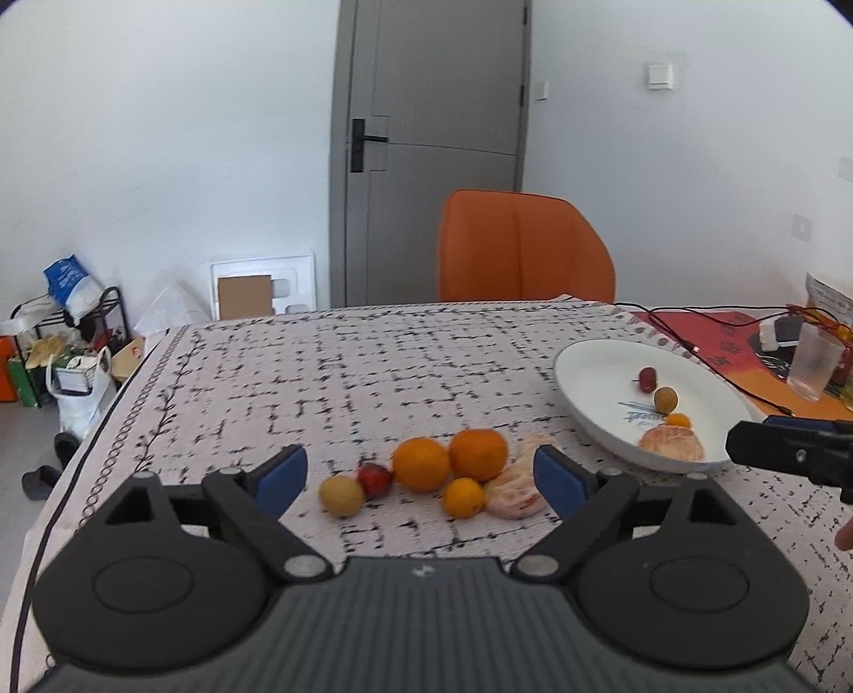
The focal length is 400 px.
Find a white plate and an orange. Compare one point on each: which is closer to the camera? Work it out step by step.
White plate: pixel (596, 371), depth ≈ 37.5 cm
Orange: pixel (421, 462), depth ≈ 24.0 cm
Depths: 24.0 < 37.5
Closer to the camera: orange
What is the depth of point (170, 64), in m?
1.050
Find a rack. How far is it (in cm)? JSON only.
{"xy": [111, 299], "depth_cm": 135.2}
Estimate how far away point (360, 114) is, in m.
1.407
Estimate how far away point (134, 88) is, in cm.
103.7
